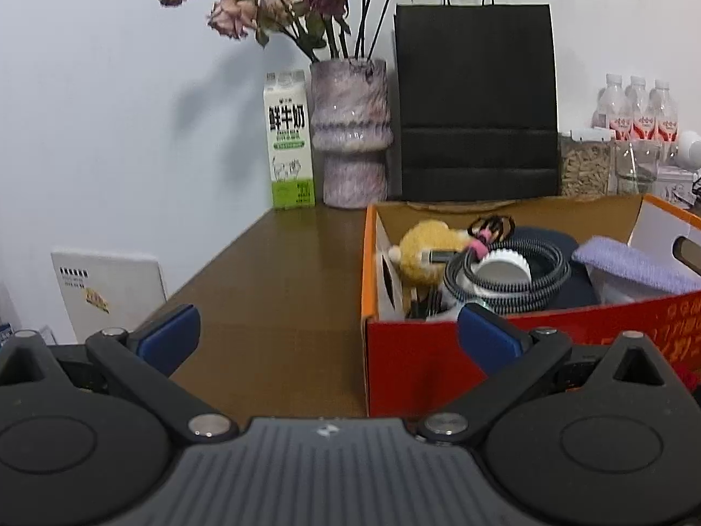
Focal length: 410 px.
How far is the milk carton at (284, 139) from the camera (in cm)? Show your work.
Real span ≈ 7.1 cm
Edges: (267, 141), (309, 137)
Apparent span = √((309 - 267)² + (141 - 137)²) = 42 px
Depth = focal length × real span / apparent span = 410 × 7.1 / 42 = 69.3 cm
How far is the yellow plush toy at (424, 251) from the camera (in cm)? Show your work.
Real span ≈ 6.2 cm
Edges: (405, 278), (445, 223)
Apparent span = √((445 - 405)² + (278 - 223)²) = 68 px
Depth = focal length × real span / apparent span = 410 × 6.2 / 68 = 37.4 cm
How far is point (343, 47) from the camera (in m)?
0.591
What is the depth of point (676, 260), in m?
0.296
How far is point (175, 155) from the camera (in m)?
0.840
